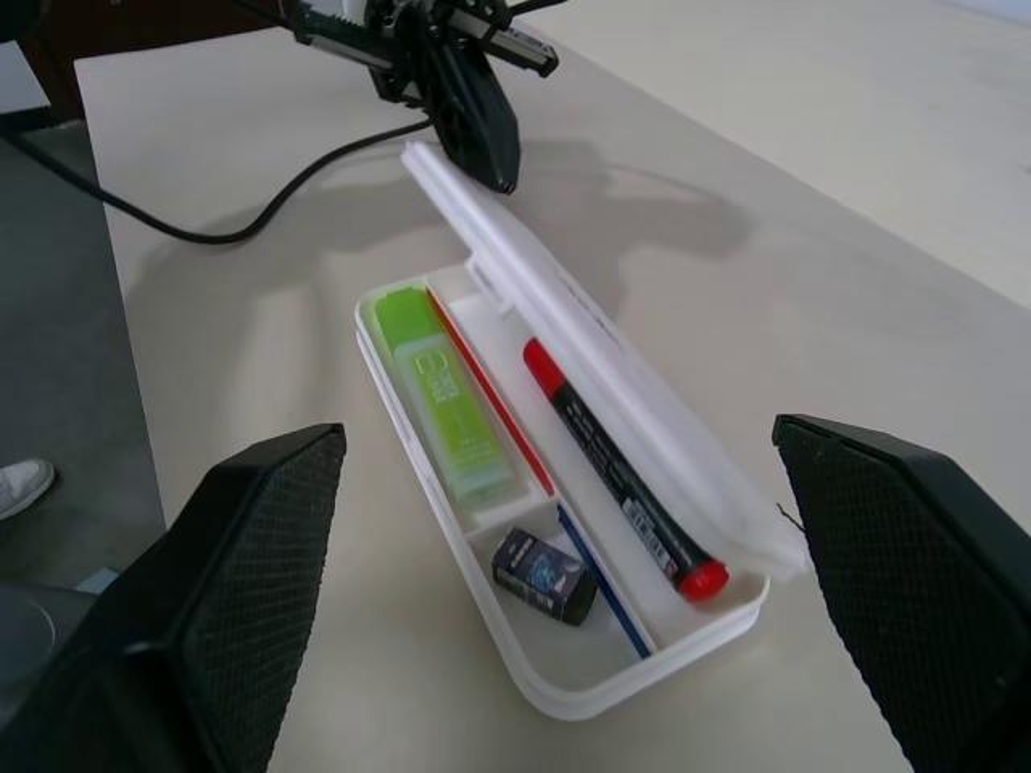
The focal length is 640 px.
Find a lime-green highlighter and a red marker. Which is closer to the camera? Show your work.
Lime-green highlighter: pixel (467, 450), depth ≈ 23.4 cm
Red marker: pixel (688, 567), depth ≈ 20.0 cm
Compare the depths: 20.0 < 23.4
Answer: red marker
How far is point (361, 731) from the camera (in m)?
0.189
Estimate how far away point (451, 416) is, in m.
0.243
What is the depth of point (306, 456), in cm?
8.5
